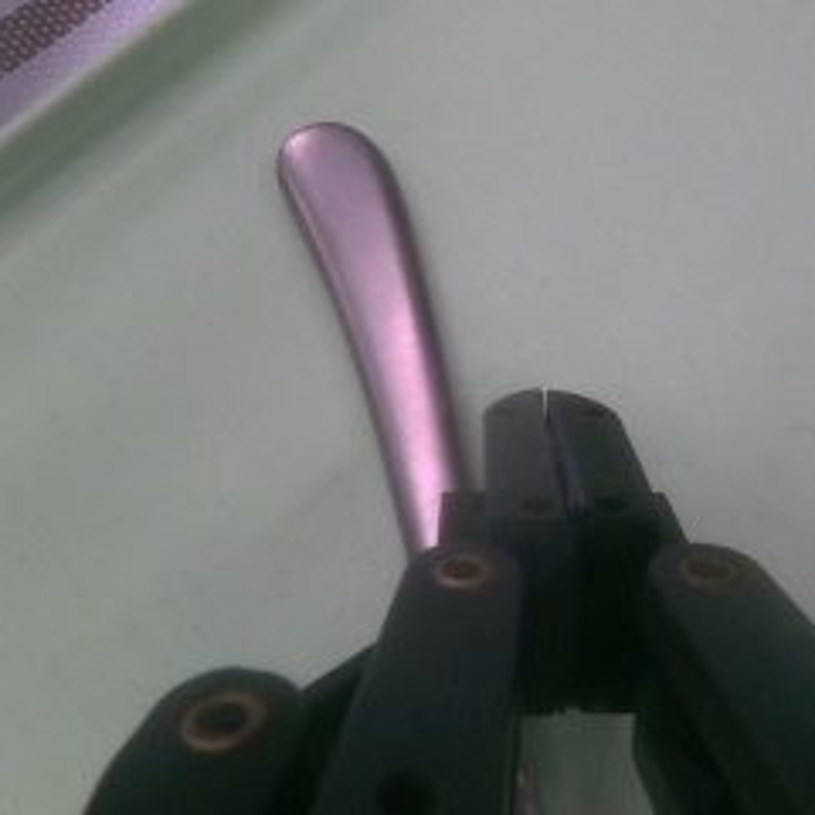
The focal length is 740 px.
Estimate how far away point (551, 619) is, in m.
0.073
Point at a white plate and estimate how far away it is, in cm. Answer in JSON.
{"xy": [803, 222], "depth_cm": 13.0}
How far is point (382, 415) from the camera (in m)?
0.116
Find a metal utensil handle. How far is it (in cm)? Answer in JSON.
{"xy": [337, 185], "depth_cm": 12.7}
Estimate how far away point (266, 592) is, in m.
0.109
